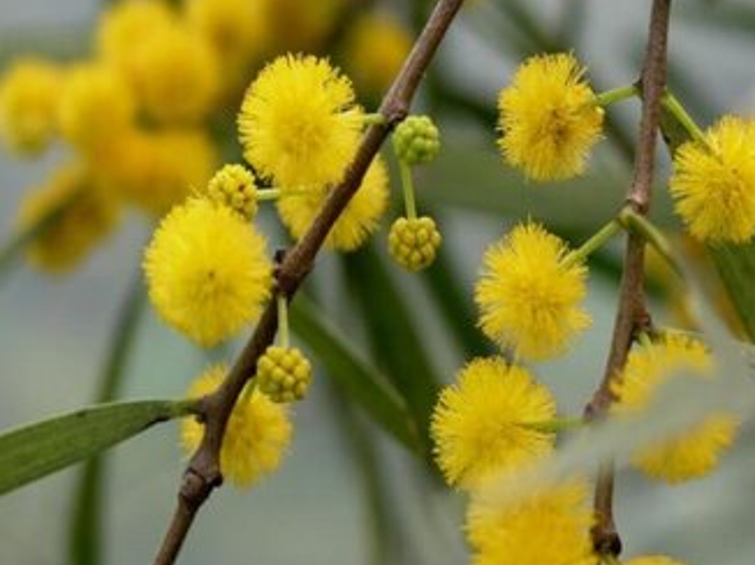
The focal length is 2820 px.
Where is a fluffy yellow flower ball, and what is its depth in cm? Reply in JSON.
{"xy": [644, 387], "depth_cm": 23.8}
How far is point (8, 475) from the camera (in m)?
0.262
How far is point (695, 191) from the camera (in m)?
0.261
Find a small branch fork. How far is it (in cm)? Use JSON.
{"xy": [640, 186], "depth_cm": 25.6}
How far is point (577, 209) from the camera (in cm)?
35.1
